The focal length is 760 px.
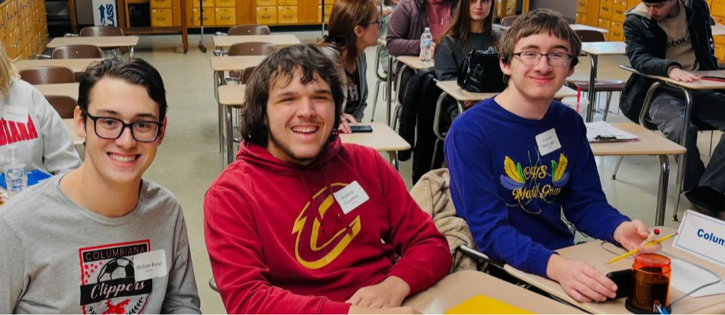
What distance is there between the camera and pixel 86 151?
5.28 feet

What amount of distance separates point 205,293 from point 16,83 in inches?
44.5

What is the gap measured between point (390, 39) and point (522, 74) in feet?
11.3

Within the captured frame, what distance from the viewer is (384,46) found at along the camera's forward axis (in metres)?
6.43

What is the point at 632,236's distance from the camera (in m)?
2.10

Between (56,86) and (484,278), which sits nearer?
(484,278)

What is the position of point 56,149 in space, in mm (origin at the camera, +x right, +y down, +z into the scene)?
(-1141, -30, 2842)

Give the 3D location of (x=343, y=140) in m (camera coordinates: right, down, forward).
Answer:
(-0.08, -0.08, 3.39)

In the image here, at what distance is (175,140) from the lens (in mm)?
5734

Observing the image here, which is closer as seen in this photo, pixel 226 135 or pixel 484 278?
pixel 484 278

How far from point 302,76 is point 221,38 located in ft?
16.4

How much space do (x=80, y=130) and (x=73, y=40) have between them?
5060mm

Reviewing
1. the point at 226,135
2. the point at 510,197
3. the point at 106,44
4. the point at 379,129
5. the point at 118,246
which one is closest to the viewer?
the point at 118,246

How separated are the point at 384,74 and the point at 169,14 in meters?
4.79

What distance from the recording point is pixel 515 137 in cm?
221

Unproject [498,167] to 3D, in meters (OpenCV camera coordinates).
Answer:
(0.39, 0.03, 2.19)

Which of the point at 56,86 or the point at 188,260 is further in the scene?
the point at 56,86

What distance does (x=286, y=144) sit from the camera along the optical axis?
1782 millimetres

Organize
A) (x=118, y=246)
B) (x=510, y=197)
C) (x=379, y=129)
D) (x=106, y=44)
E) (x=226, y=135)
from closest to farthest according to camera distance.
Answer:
(x=118, y=246)
(x=510, y=197)
(x=379, y=129)
(x=226, y=135)
(x=106, y=44)

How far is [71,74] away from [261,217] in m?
3.13

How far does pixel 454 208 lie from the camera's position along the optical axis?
2254mm

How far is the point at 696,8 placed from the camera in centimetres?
470

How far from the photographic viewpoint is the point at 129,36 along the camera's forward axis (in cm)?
667
